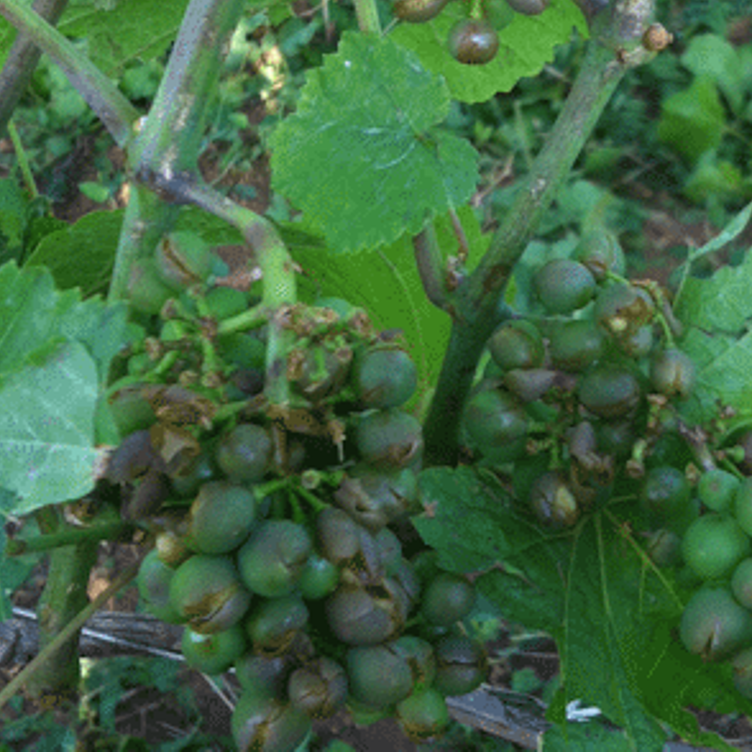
Between the grape cluster at <684, 489> and the brown bruised grape at <208, 594>, the greater distance from the camera belongs to the grape cluster.
In reality, the brown bruised grape at <208, 594> is 0.015m wide.
The depth of the green grape leaf at <3, 374> is 0.366m.
